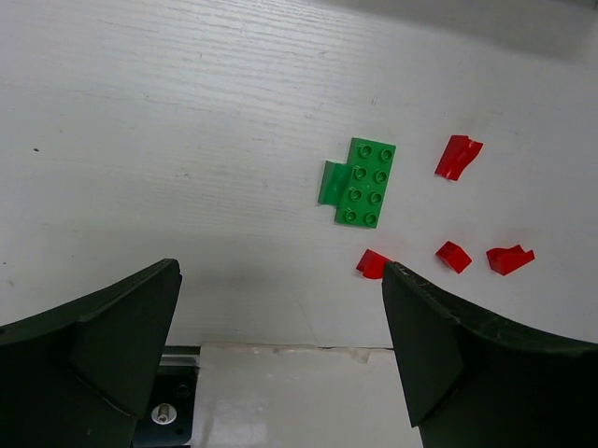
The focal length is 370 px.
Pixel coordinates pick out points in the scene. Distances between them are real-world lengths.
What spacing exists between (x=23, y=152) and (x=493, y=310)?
393 mm

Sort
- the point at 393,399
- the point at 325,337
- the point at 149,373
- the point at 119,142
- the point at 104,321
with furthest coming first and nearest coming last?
the point at 393,399, the point at 325,337, the point at 119,142, the point at 149,373, the point at 104,321

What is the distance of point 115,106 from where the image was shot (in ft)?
0.763

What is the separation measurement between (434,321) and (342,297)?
0.212 metres

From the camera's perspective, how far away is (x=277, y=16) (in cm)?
23.7

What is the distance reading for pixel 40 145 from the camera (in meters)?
0.230

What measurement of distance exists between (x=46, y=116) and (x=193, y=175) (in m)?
0.096

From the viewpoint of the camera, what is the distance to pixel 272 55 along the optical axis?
243 mm

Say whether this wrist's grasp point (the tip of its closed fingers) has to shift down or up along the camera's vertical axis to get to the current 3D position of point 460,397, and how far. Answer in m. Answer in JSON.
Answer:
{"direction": "down", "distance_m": 0.020}

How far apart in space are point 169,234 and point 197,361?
108mm

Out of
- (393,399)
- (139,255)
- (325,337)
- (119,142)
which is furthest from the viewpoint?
(393,399)

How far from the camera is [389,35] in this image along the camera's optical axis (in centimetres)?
25.3

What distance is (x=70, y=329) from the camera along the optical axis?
0.262 ft

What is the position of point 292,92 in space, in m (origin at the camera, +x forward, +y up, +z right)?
(0.251, 0.093, 0.001)

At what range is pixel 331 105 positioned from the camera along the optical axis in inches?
10.18

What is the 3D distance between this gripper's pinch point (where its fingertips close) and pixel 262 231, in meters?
0.126

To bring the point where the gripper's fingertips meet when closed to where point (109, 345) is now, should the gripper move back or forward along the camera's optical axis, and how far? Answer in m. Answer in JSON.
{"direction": "back", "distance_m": 0.054}

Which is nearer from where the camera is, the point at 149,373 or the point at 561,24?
the point at 149,373

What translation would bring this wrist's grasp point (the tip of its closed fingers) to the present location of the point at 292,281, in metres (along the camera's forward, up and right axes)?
(0.140, -0.026, 0.006)

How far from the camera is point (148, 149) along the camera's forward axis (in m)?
0.243

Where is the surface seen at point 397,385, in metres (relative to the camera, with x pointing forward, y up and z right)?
(0.332, -0.144, 0.096)

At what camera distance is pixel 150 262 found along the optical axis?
0.264 m

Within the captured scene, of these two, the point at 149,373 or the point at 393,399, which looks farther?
the point at 393,399

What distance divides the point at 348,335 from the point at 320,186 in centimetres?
13.2

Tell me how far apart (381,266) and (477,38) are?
0.182 metres

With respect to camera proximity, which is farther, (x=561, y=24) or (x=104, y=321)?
(x=561, y=24)

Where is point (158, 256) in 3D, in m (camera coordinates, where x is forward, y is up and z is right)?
(0.264, -0.021, -0.096)
